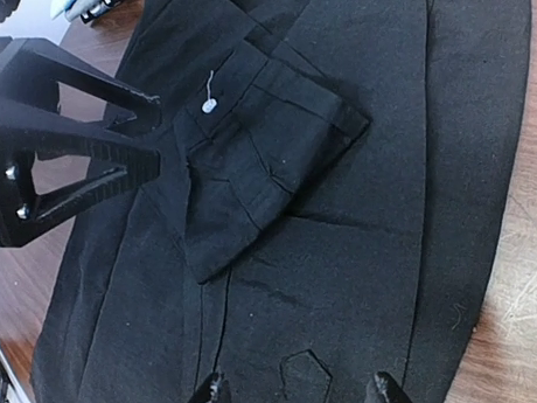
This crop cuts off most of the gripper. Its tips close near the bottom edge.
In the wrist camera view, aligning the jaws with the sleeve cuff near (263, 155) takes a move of 2.0 centimeters to the left and 0.2 centimeters up.
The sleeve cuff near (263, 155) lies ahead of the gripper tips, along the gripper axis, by 17.2 centimeters.
